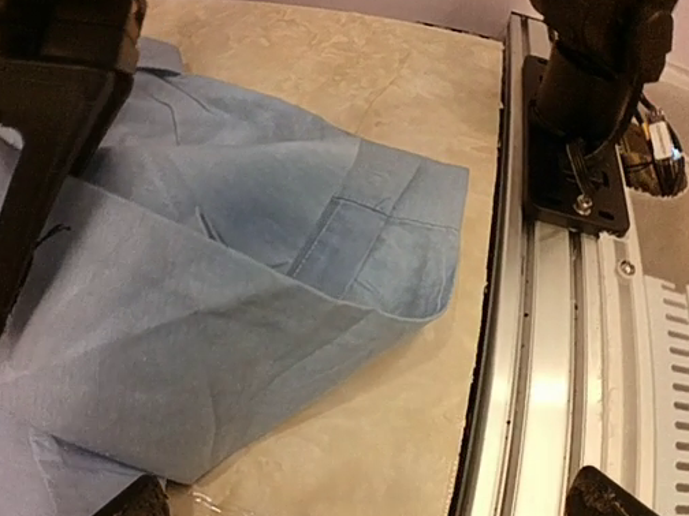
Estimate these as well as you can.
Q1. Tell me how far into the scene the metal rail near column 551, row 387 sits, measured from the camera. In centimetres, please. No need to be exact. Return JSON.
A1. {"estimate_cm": 20}

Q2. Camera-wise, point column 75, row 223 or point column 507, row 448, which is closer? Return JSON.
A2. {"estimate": "point column 75, row 223"}

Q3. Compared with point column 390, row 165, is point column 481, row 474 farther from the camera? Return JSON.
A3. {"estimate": false}

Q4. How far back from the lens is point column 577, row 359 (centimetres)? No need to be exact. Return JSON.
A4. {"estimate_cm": 21}

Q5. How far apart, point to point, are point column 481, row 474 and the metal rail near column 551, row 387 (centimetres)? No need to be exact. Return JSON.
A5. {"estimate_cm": 5}

